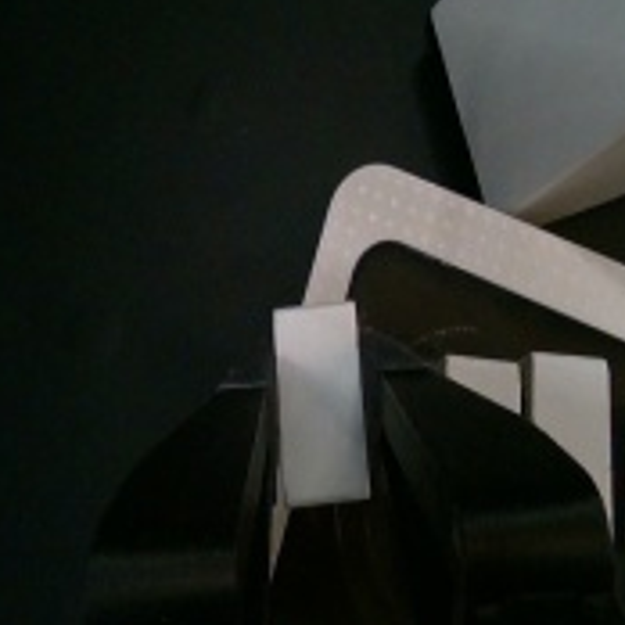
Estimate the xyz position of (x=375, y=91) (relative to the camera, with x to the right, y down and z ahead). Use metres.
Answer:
(0.026, -0.069, 0.232)

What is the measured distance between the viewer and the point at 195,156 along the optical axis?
9.02 inches

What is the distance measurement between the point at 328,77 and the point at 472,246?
8.0 centimetres

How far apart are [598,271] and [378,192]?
0.273 feet

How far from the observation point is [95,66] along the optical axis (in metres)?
0.24

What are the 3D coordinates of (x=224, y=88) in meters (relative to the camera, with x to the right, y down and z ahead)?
(-0.037, -0.071, 0.233)

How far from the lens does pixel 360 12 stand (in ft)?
0.78

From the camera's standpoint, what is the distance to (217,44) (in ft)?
0.77

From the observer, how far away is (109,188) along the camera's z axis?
0.23 metres

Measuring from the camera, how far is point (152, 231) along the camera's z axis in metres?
0.23

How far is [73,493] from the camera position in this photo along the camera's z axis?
214 millimetres

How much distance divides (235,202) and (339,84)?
5.7cm

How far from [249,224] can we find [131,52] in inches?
3.09

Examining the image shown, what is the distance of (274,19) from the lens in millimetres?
236

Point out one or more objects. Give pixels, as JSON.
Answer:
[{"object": "white tray", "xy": [529, 260]}]
